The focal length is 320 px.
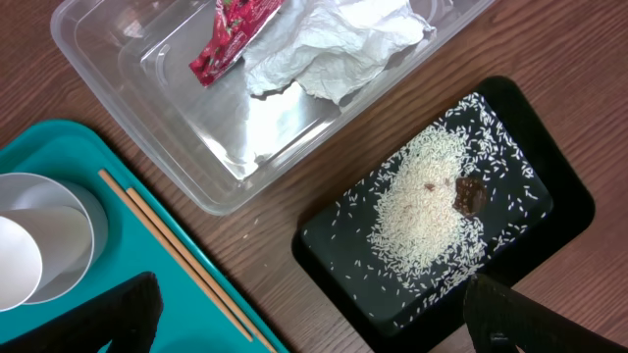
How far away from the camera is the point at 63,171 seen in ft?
1.054

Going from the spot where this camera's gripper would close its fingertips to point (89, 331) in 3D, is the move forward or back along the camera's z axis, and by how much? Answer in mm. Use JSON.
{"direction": "back", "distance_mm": 29}

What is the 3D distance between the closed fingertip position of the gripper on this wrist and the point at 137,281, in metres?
0.048

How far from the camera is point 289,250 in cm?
34.9

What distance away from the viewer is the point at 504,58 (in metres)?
0.341

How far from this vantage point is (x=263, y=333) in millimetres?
348

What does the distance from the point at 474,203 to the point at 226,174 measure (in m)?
0.268

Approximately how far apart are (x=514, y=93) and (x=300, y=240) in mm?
261

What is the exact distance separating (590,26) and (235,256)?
45.8cm

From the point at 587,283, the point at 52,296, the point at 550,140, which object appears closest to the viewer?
the point at 52,296

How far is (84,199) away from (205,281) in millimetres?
141

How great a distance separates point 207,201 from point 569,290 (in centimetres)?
42.5

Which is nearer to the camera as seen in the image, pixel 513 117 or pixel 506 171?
pixel 513 117

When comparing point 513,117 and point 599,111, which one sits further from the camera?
point 599,111

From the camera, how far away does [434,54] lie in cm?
33.6

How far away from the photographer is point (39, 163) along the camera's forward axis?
1.048ft

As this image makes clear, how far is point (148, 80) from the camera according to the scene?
0.314 meters

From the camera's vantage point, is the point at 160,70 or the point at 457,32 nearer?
the point at 160,70

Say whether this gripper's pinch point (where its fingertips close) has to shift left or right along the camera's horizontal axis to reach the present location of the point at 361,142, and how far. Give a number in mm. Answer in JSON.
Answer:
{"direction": "right", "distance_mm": 54}

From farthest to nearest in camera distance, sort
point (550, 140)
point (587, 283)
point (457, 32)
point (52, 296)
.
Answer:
point (587, 283) → point (457, 32) → point (550, 140) → point (52, 296)

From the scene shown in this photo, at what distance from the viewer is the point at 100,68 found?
233 mm

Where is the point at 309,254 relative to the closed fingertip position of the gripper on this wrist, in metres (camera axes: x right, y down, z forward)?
(-0.002, 0.052, 0.254)

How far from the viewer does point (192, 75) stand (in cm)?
31.9

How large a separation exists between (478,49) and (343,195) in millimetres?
213

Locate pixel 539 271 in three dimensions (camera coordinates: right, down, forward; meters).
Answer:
(0.267, 0.113, 0.370)

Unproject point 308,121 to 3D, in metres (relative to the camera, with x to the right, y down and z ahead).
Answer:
(-0.003, -0.056, 0.332)

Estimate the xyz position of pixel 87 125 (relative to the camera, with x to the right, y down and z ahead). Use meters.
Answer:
(-0.228, -0.051, 0.321)
